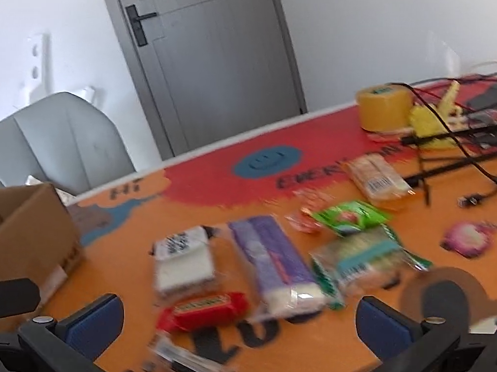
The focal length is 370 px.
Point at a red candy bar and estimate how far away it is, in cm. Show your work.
Position in the image: (208, 308)
Edge pixels: (199, 295), (205, 328)
Size in pixels = sqrt((205 - 199)^2 + (328 - 295)^2) = 34 px
Real size: about 2.6 cm
Distance from the camera = focal length * real size / size in pixels = 370 * 2.6 / 34 = 28.3 cm
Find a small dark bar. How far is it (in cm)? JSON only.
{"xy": [193, 363], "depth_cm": 21.9}
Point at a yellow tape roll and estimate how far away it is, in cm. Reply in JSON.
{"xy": [382, 108], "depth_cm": 46.2}
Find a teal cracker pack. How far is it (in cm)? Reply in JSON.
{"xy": [364, 262], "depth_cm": 25.6}
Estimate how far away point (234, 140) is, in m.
0.60
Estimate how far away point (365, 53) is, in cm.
118.2
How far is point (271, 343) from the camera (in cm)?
24.4
